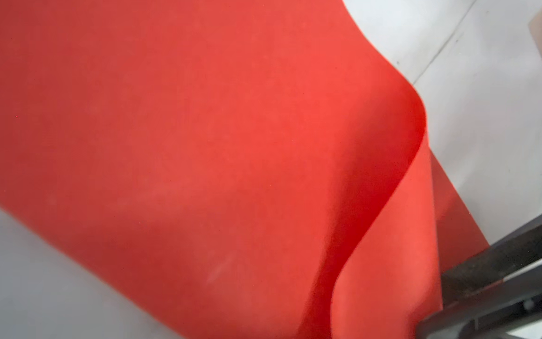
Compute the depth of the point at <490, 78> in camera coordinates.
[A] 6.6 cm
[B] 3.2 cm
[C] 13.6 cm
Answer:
C
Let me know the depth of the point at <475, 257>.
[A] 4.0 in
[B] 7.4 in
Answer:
A
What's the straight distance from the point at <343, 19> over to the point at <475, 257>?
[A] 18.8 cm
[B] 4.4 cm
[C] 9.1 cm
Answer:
C
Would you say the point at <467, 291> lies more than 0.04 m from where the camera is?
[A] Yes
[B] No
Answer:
A
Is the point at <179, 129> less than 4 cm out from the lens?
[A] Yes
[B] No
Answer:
B
